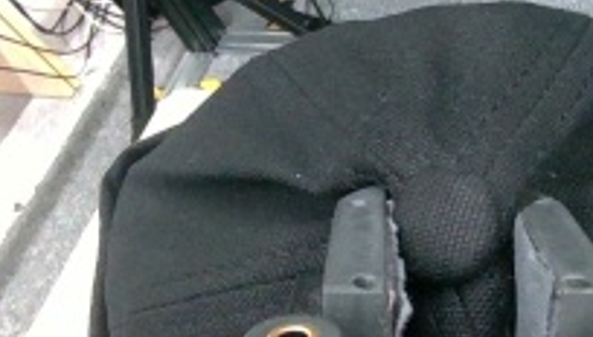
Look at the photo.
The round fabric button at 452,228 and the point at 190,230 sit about 60 mm from each other.
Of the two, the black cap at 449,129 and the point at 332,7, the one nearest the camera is the black cap at 449,129.
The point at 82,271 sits 552 mm from the camera.
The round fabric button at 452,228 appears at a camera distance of 108 mm.
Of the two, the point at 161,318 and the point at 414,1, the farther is the point at 414,1.
